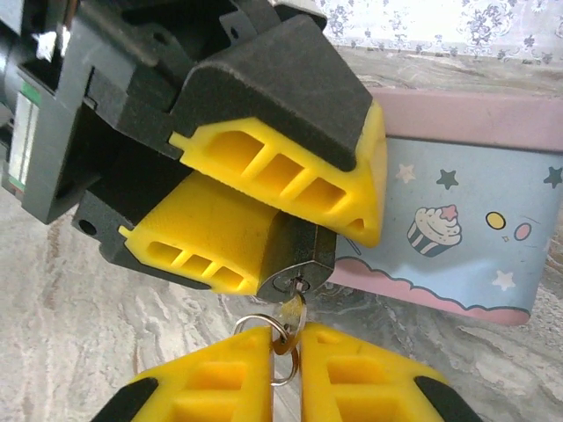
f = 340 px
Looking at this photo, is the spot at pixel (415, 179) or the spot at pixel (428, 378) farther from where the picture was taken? The spot at pixel (415, 179) is further.
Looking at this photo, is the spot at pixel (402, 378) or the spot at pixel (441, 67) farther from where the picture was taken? The spot at pixel (441, 67) is further.
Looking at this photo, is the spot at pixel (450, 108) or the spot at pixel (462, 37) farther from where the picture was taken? The spot at pixel (462, 37) is further.
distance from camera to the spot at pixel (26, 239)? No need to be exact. That's 290 millimeters.
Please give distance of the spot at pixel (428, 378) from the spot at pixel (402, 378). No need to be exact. approx 5 millimeters
